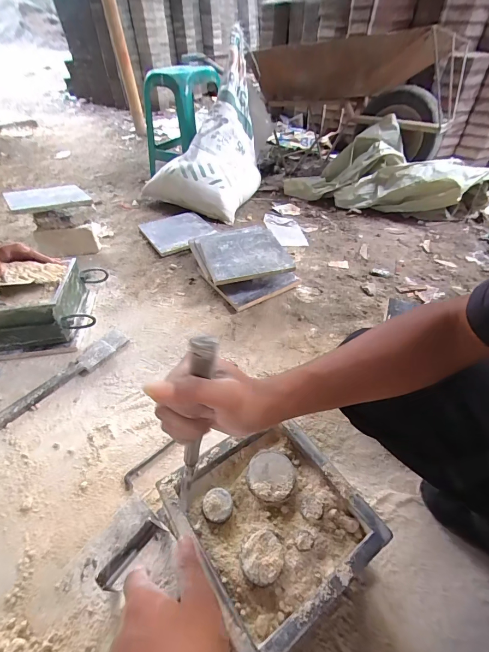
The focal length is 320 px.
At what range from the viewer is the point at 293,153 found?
191.0cm

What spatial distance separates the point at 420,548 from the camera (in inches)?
21.10

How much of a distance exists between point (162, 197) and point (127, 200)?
0.175 m

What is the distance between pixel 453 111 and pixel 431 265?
4.066 feet

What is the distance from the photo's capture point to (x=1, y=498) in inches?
22.82

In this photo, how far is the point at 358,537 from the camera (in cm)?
46.2

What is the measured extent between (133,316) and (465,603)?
34.99 inches

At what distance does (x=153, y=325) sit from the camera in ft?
2.899

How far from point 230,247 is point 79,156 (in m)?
1.285

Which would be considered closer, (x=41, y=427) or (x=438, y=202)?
(x=41, y=427)

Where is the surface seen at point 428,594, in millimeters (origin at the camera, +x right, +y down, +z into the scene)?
(282, 412, 495)

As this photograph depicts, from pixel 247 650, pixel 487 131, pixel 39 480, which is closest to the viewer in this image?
pixel 247 650

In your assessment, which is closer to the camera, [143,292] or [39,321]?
[39,321]

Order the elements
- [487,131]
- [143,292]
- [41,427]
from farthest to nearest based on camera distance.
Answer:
[487,131] > [143,292] > [41,427]

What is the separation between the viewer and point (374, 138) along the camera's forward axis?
5.013ft

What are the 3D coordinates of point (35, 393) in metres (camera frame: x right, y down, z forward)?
(-0.462, 0.149, 0.714)

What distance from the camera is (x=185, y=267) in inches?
42.61

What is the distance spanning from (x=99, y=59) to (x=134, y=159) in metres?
0.794

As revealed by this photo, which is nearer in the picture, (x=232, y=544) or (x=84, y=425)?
(x=232, y=544)

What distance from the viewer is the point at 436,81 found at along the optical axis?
70.20 inches

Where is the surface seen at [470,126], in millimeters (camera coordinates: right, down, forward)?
(1265, -1115, 1808)

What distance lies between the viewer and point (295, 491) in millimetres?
501

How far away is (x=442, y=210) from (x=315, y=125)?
1441 millimetres
